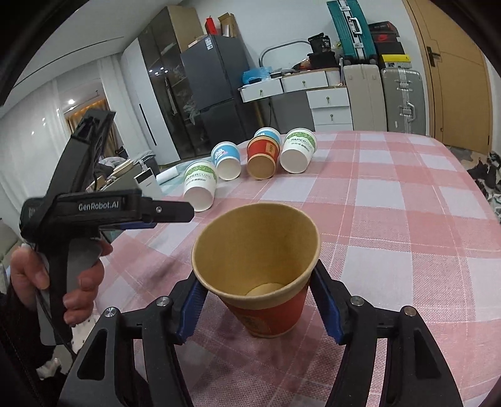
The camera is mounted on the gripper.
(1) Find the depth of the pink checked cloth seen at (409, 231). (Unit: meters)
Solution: It's about 0.172 m away.
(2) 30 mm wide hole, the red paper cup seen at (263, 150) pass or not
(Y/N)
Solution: N
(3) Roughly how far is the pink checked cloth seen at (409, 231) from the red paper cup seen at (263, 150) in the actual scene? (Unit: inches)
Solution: Looks like 11.4 in.
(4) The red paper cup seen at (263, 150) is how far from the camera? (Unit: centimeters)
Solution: Its depth is about 36.0 cm.
